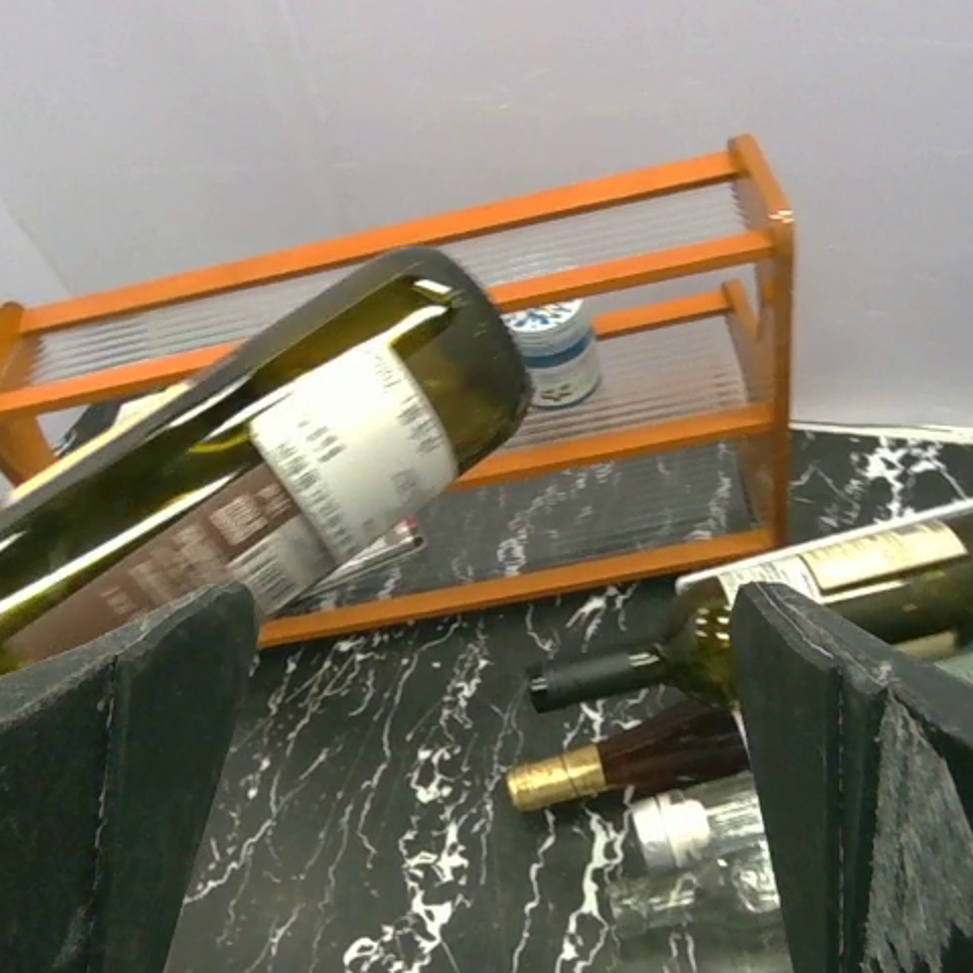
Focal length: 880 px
The depth of the wine bottle at x=260, y=467 is 23.3 cm.
The white label at x=349, y=436 is approximately 4.4 cm in width.
Of the white label at x=349, y=436 and the wine rack, the more remote from the camera is the wine rack.
